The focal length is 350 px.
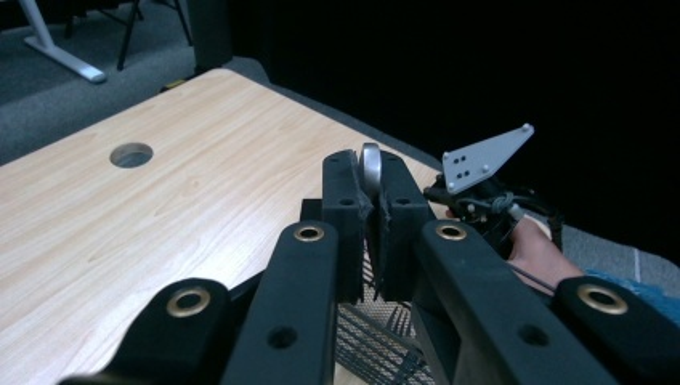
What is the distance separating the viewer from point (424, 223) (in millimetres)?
87

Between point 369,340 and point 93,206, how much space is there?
1.080 feet

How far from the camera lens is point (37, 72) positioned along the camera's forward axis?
5.151ft

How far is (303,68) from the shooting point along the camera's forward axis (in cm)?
130.5

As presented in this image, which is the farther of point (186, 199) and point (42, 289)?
point (186, 199)

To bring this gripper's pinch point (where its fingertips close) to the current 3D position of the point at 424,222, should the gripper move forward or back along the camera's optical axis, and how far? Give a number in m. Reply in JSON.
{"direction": "back", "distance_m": 0.021}

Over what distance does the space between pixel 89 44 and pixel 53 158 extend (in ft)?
6.037

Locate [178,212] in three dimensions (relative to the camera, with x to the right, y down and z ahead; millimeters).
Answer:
(-182, 22, 392)

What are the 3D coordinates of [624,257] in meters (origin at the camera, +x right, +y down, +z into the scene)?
(0.983, 0.223, 1.192)

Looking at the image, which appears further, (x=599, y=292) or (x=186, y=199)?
(x=186, y=199)

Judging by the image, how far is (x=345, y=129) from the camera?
0.550 m

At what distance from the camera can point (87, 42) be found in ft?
5.926

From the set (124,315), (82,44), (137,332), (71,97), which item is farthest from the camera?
(82,44)

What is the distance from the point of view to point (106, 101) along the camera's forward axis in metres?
1.508

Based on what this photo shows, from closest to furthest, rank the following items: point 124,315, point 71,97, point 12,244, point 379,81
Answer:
point 124,315
point 12,244
point 379,81
point 71,97

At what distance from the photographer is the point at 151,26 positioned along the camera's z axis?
2031 mm

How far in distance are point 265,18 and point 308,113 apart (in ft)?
3.087

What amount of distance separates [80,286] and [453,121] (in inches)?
36.88

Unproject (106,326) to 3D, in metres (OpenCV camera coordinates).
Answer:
(-0.203, 0.116, 0.300)

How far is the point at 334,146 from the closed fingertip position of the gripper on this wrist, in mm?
413

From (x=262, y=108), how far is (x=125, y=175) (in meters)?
0.222

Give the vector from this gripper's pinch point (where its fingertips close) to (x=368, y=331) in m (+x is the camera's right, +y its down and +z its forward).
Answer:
(0.022, 0.137, 0.225)

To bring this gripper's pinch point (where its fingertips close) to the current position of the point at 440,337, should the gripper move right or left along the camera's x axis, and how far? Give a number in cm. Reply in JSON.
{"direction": "right", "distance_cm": 1.7}

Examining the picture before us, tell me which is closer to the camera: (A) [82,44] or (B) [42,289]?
(B) [42,289]

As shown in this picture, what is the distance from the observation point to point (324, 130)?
1.763 feet

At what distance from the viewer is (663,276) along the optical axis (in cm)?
115.8

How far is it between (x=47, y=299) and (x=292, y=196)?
0.256m
